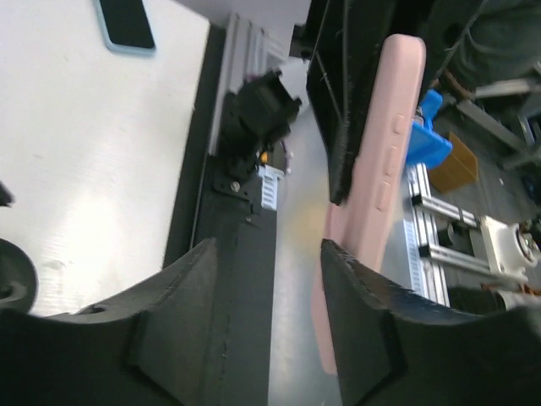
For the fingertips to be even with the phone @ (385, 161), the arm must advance 0.7 inches.
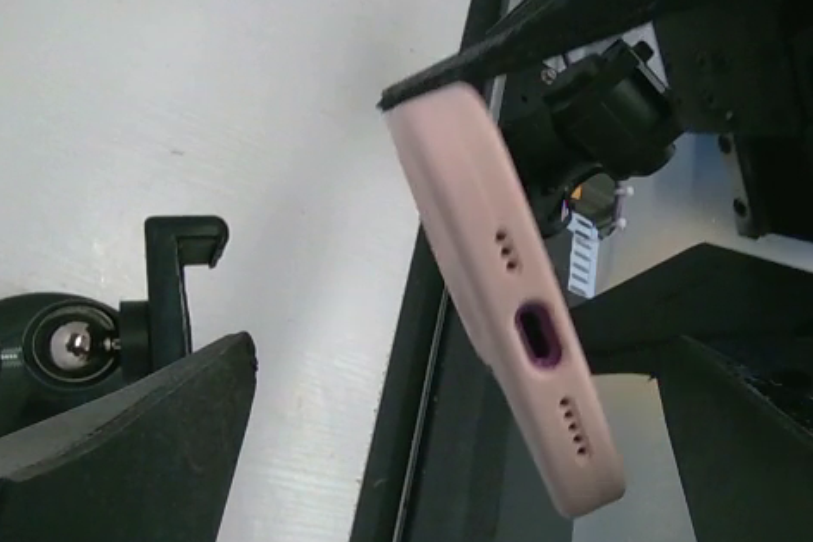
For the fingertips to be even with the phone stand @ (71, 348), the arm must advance 1.0 inches.
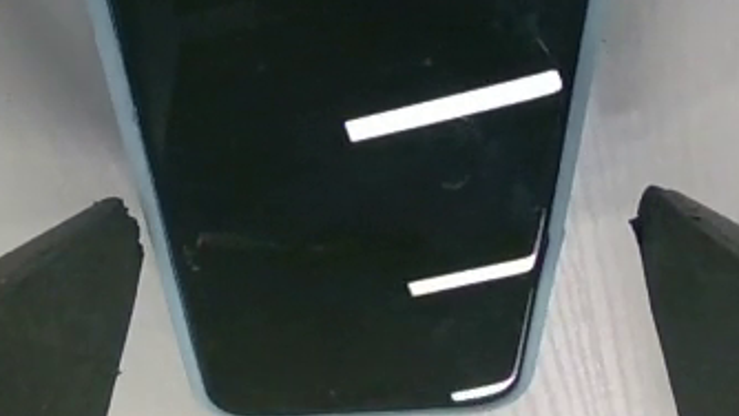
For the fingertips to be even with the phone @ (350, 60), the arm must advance 0.3 inches.
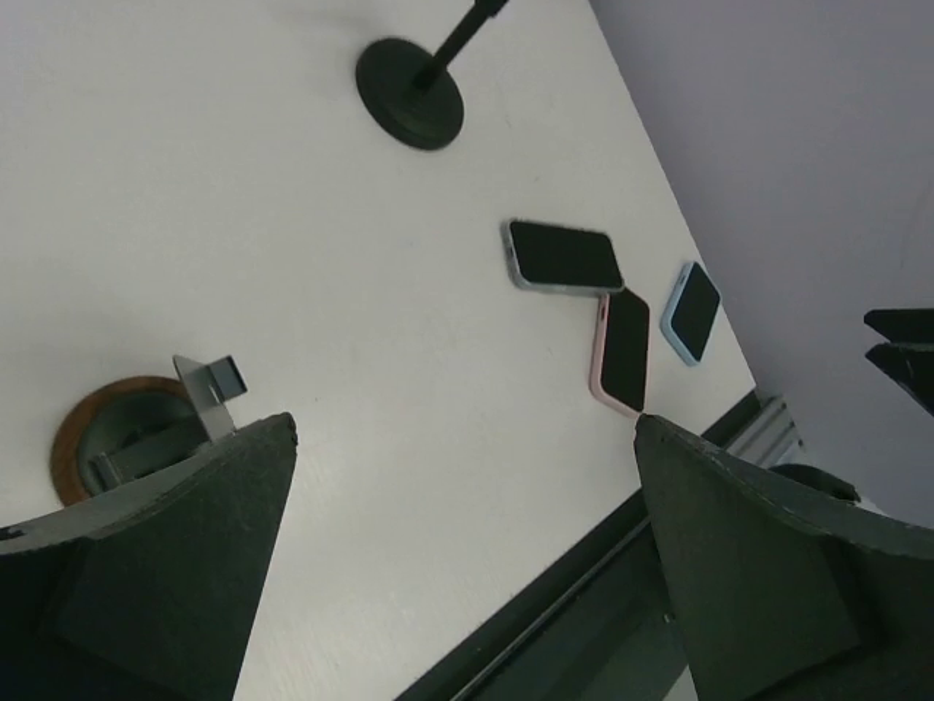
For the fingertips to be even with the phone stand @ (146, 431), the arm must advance 3.6 inches.
